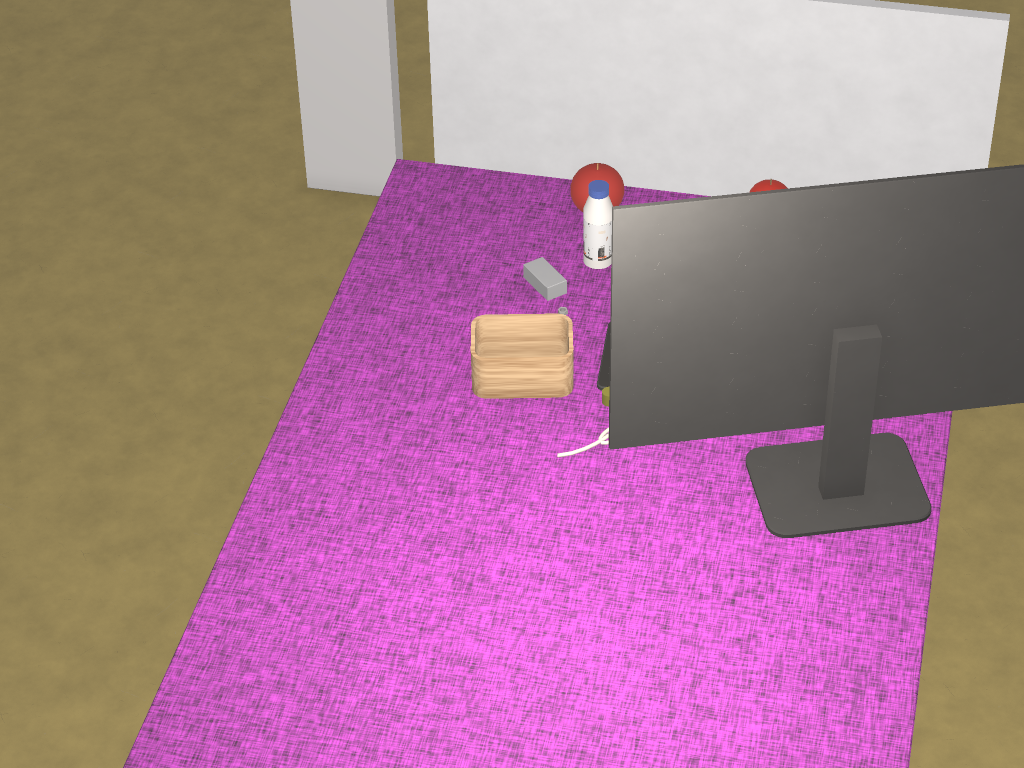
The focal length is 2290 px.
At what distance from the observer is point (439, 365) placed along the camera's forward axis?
3233 mm

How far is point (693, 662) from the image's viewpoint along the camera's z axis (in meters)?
2.80

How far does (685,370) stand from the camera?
285.3 centimetres

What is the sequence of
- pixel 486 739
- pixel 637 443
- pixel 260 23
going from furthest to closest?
pixel 260 23 → pixel 637 443 → pixel 486 739

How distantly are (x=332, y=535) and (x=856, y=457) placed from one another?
0.69 meters

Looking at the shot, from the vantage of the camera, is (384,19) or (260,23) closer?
(384,19)

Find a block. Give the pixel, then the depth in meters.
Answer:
(545, 278), 3.337 meters

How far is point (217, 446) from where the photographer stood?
4.08m

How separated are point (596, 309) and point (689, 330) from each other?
0.52 meters

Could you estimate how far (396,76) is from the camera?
4.48 metres

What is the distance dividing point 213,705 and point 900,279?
3.227ft

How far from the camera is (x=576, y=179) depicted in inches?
136.10

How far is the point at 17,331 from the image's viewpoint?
4.34m

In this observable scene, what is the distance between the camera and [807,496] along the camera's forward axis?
9.863 ft

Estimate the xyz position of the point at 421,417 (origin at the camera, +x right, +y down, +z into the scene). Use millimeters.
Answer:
(-124, 46, 3151)

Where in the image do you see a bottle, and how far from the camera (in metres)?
[597, 226], 3.341 metres

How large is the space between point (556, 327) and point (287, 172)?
5.321 feet

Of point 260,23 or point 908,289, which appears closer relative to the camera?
point 908,289

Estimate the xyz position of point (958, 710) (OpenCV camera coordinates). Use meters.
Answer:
(0.700, 0.512, 3.593)
